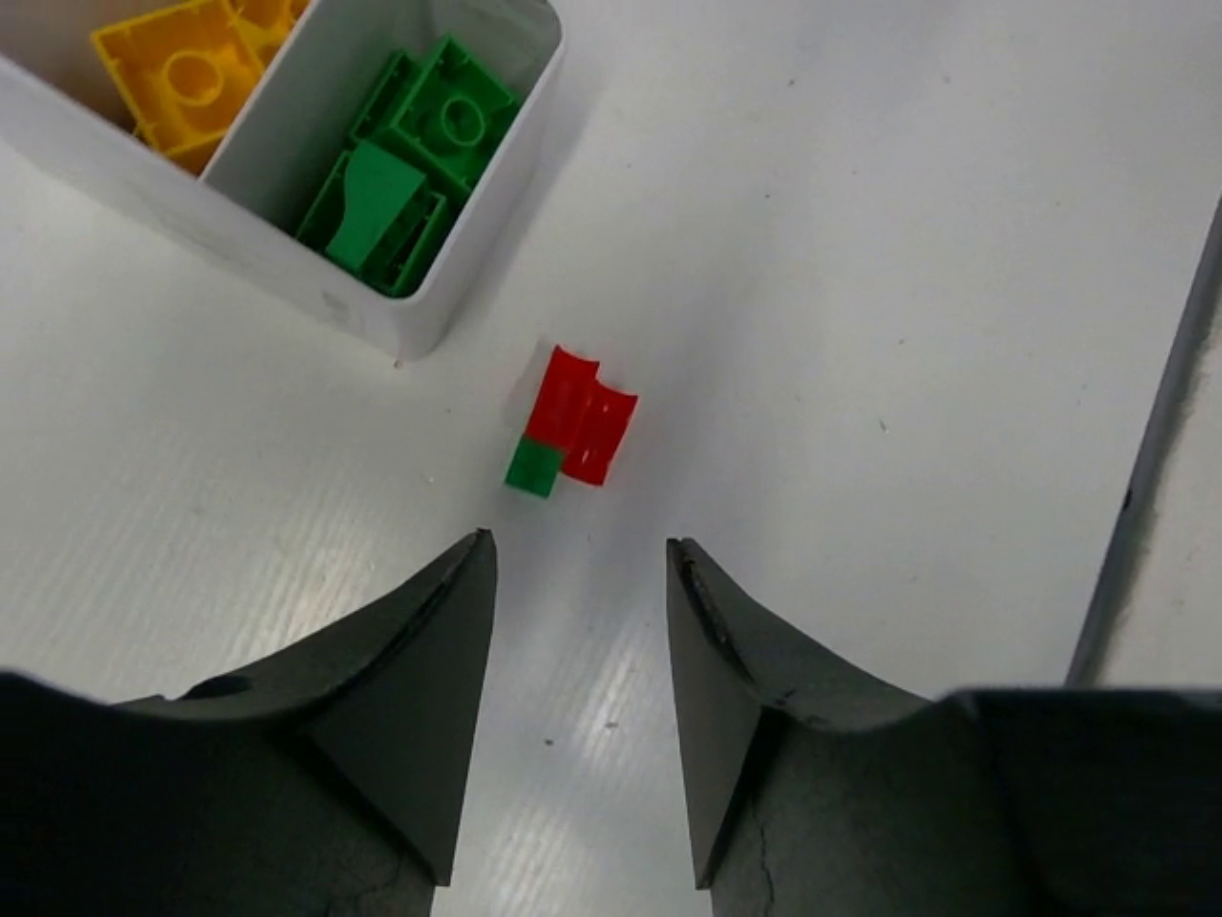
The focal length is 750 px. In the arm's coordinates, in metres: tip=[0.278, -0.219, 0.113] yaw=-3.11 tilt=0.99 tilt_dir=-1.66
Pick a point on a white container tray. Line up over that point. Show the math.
White container tray: at (239, 211)
Going straight down, the gripper lands at: (539, 544)
Gap right in the picture ≈ -0.072 m
Gap up in the picture ≈ 0.071 m
Picture right, in the arm's axes = (cos(yaw), sin(yaw)) = (cos(-3.11), sin(-3.11)) = (-1.000, -0.032)
Picture up, in the arm's axes = (-sin(yaw), cos(yaw)) = (0.032, -1.000)
Move = gap right * picture right + gap up * picture up = -0.072 * (-1.000, -0.032) + 0.071 * (0.032, -1.000) = (0.074, -0.069) m
New position = tip + move = (0.278, -0.219) + (0.074, -0.069) = (0.352, -0.288) m
Distance to move = sqrt(0.074^2 + (-0.069)^2) = 0.101 m
Lined up before the move (within 0.02 m)? 0.101 >= 0.02, so no
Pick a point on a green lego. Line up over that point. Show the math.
Green lego: at (537, 463)
Going straight down, the gripper lands at: (539, 544)
Gap right in the picture ≈ -0.002 m
Gap up in the picture ≈ 0.026 m
Picture right, in the arm's axes = (cos(yaw), sin(yaw)) = (cos(-3.11), sin(-3.11)) = (-1.000, -0.032)
Picture up, in the arm's axes = (-sin(yaw), cos(yaw)) = (0.032, -1.000)
Move = gap right * picture right + gap up * picture up = -0.002 * (-1.000, -0.032) + 0.026 * (0.032, -1.000) = (0.003, -0.026) m
New position = tip + move = (0.278, -0.219) + (0.003, -0.026) = (0.281, -0.245) m
Distance to move = sqrt(0.003^2 + (-0.026)^2) = 0.026 m
Lined up before the move (within 0.02 m)? 0.026 >= 0.02, so no
